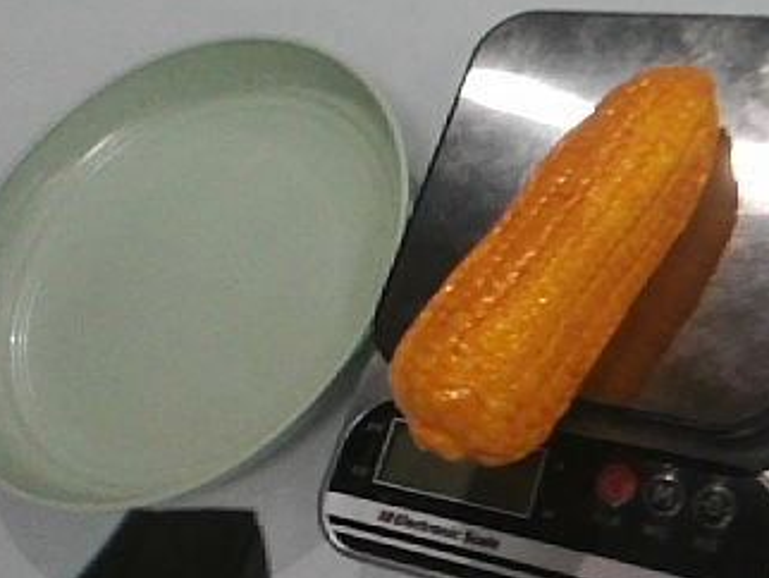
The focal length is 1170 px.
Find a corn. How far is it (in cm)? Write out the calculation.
Position in the image: (560, 259)
Endpoints: (429, 448), (708, 75)
Span in pixels = √((708 − 429)² + (448 − 75)²) = 466 px
Real span ≈ 13.4 cm
Distance = focal length × real span ÷ span in pixels = 1170 × 13.4 ÷ 466 = 33.6 cm
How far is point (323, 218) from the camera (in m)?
0.441
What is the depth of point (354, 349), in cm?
38.2
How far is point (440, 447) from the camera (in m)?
0.312
